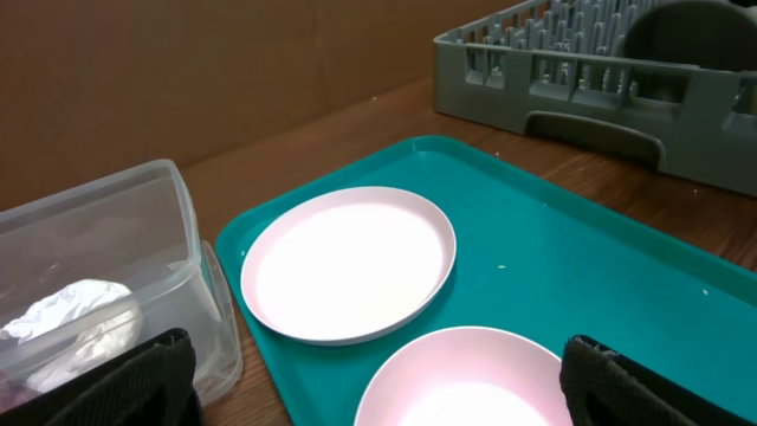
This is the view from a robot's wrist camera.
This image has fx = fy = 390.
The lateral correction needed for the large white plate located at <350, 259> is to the left.
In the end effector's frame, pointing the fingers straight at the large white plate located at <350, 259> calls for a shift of 0.026 meters left and 0.118 meters down.
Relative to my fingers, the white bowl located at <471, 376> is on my right.
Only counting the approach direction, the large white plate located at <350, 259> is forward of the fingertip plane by 0.224 meters.
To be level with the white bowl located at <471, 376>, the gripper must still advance 0.091 meters.
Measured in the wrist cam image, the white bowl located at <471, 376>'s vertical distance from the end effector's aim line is 0.114 meters down.
